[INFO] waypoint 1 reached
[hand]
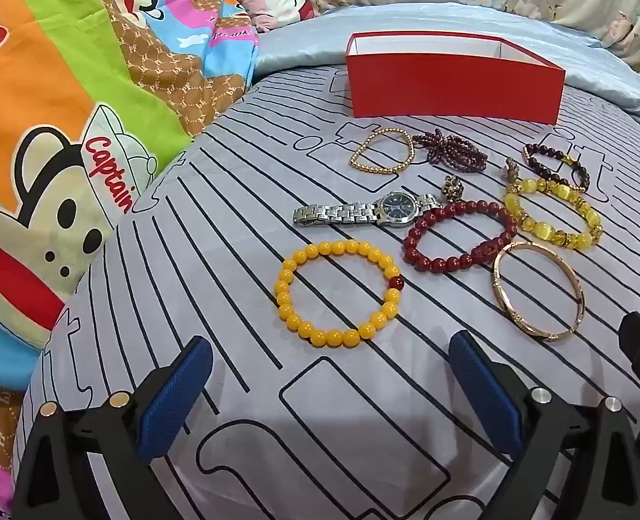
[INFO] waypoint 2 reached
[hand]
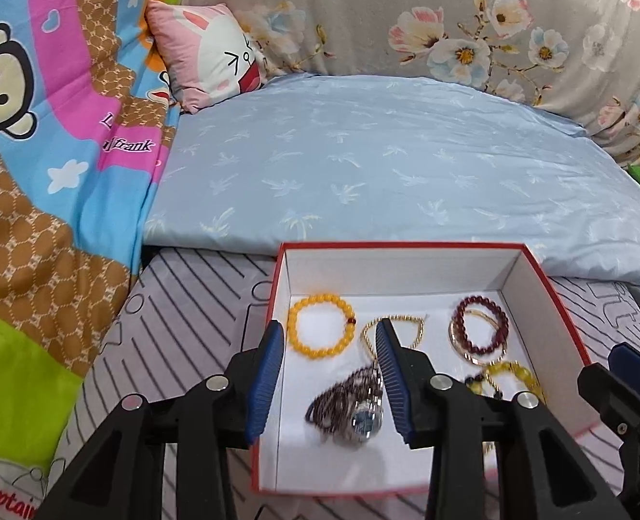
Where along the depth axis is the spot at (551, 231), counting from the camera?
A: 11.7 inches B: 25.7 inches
A: 11.7 inches
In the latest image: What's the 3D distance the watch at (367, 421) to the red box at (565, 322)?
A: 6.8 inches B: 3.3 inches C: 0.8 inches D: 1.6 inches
A: 6.8 inches
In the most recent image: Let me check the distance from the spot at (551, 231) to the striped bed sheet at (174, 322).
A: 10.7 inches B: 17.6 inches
B: 17.6 inches
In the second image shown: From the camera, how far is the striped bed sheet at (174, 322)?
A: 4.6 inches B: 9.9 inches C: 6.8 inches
B: 9.9 inches
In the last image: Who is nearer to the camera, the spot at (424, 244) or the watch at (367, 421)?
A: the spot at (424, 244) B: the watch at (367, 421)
B: the watch at (367, 421)
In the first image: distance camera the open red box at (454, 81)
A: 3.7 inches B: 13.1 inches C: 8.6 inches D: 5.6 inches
C: 8.6 inches
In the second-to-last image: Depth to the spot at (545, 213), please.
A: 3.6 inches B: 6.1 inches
B: 6.1 inches
